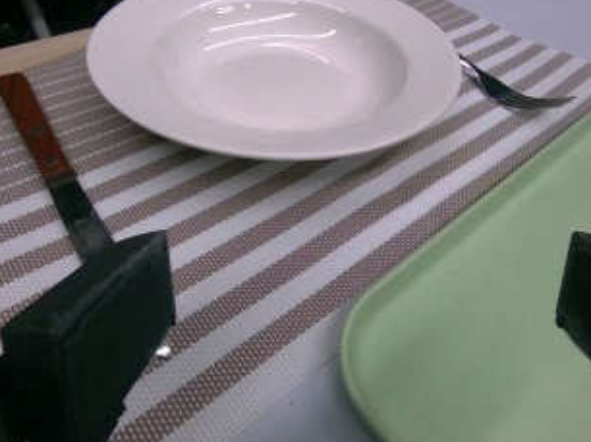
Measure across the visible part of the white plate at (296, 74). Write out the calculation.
Real size ≈ 19.5 cm
Opposite edges: (91, 74), (460, 74)
Apparent size = 460 - 91 = 369 px
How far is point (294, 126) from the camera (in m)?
0.24
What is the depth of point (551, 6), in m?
0.40
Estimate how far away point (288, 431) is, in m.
0.14
